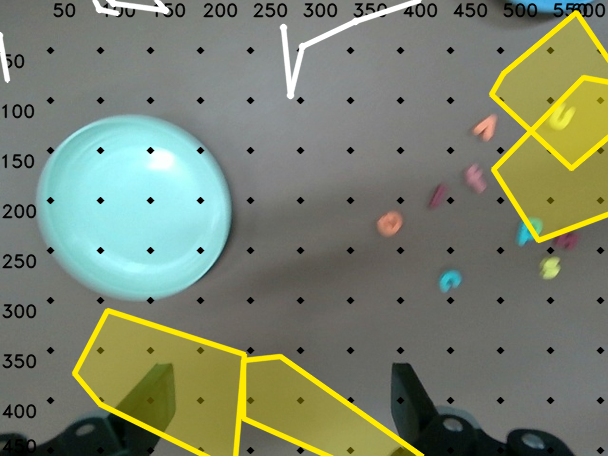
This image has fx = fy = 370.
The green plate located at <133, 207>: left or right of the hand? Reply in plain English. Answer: The answer is left.
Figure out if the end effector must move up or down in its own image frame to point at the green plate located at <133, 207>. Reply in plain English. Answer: Shift up.
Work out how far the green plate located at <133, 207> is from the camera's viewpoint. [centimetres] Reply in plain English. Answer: I'd say 41 cm.
